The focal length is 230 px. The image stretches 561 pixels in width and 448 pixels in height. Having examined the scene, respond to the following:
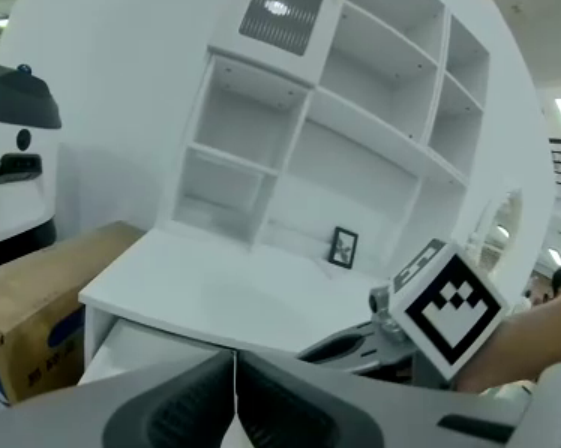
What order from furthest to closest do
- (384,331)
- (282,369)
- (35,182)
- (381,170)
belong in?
(381,170)
(35,182)
(384,331)
(282,369)

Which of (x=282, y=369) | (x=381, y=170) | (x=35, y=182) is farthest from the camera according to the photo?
(x=381, y=170)

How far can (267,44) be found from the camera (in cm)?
53.7

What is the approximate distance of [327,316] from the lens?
50.0cm

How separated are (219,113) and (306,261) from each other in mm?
654

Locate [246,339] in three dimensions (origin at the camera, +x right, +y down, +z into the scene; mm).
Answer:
(-46, 174, 315)

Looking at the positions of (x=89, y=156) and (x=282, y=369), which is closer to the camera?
(x=282, y=369)

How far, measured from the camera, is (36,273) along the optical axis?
29.1cm

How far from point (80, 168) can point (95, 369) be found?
2.785 feet

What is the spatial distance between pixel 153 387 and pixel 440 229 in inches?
44.68

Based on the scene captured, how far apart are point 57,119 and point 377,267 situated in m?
1.424

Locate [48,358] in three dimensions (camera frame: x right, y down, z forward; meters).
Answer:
(-0.449, 0.268, 0.260)

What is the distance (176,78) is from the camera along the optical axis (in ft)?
2.421

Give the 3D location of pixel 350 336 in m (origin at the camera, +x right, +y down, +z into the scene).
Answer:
(0.073, 0.111, 0.214)

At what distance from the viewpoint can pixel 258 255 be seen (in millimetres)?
727

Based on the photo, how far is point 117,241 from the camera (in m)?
0.581

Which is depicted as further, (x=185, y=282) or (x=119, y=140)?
(x=119, y=140)

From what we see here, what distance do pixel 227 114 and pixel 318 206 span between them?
1.681ft

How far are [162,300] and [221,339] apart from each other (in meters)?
0.112

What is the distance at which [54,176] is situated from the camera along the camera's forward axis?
0.513m

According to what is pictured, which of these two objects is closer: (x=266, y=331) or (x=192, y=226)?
(x=266, y=331)

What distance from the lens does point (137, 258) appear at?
1.290 ft

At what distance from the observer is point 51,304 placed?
264 mm
